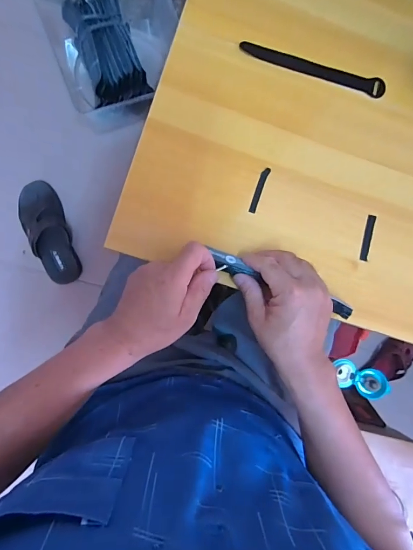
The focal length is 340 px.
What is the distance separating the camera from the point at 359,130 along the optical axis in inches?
19.42

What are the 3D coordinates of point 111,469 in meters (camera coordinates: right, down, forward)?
(-0.072, 0.149, 0.260)

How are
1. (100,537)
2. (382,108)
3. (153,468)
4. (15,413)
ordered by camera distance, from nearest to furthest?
(100,537) → (153,468) → (15,413) → (382,108)

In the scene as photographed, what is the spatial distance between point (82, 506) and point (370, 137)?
556 mm

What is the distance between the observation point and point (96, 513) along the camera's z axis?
8.38 inches

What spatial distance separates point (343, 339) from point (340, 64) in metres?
0.51

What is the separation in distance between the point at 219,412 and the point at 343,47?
50.0cm

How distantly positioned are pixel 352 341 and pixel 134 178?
1.872ft

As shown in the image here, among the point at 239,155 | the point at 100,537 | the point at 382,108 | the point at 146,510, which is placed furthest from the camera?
the point at 382,108

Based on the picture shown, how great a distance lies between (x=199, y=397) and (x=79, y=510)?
7.13 inches

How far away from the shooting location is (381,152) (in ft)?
1.70

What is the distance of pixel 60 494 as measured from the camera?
225 mm

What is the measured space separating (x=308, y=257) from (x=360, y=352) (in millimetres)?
675

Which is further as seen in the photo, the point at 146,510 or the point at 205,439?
the point at 205,439

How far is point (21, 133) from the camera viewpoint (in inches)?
40.83

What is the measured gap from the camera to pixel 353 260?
43.8 centimetres

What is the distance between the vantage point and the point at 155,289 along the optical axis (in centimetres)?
33.4

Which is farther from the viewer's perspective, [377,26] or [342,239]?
[377,26]

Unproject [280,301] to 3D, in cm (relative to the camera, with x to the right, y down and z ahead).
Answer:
(7.4, 2.6, 34.2)

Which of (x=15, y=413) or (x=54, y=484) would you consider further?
(x=15, y=413)

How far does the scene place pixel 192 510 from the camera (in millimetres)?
238

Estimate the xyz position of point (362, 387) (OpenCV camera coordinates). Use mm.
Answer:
(329, 238, 720)

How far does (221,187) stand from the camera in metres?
0.42
